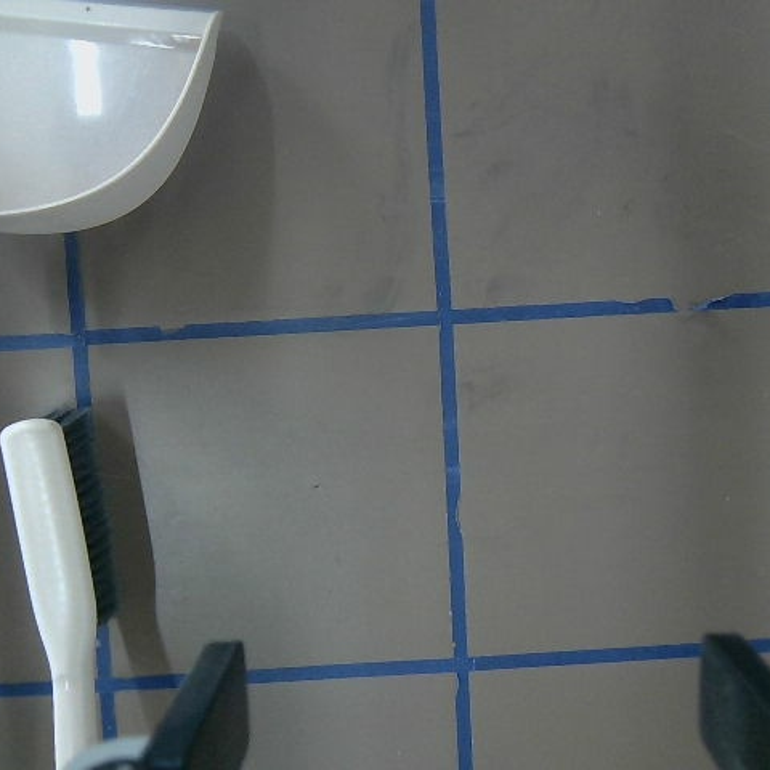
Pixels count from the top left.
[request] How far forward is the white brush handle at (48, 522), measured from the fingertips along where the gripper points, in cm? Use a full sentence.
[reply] The approach depth from the fingertips to the white brush handle at (48, 522) is about 28.4 centimetres.
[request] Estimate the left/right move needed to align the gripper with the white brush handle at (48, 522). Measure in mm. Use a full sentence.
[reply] With respect to the gripper tips, the lateral displacement of the white brush handle at (48, 522) is 233 millimetres left.
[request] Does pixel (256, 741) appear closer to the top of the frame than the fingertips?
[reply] No.
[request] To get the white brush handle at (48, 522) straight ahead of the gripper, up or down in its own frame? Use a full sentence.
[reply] In the tool frame, pointing straight at the white brush handle at (48, 522) requires the gripper to move down.
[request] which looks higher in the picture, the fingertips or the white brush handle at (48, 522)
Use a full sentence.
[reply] The white brush handle at (48, 522) is higher in the picture.
